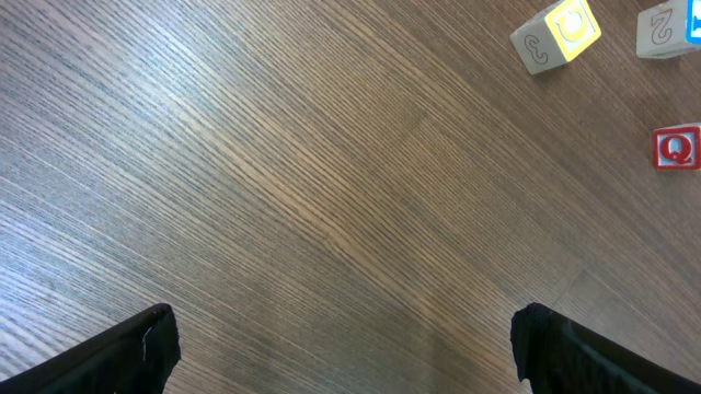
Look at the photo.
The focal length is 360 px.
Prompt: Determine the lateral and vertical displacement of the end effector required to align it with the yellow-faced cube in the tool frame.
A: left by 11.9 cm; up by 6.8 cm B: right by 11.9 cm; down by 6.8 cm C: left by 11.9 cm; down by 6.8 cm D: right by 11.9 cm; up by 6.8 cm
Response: D

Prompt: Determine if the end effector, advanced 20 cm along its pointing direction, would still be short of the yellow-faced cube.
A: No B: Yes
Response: A

